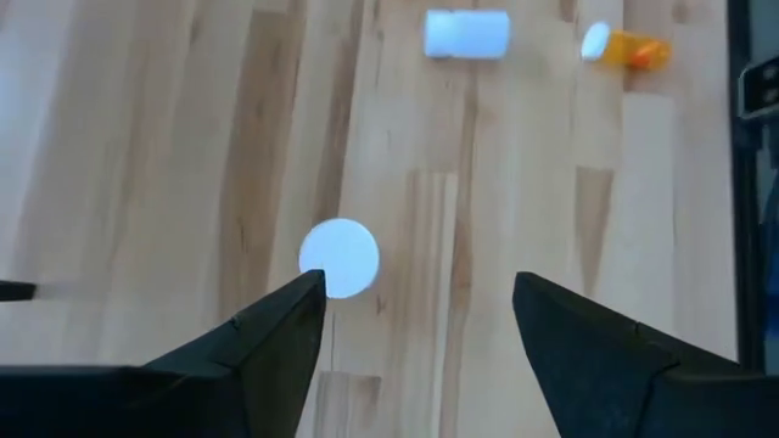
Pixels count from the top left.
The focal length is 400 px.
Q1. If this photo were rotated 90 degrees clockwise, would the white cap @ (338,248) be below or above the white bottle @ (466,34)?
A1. above

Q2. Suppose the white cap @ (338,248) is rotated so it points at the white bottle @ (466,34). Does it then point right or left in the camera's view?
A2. right

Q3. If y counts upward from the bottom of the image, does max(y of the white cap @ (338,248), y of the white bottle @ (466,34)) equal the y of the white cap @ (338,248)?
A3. no

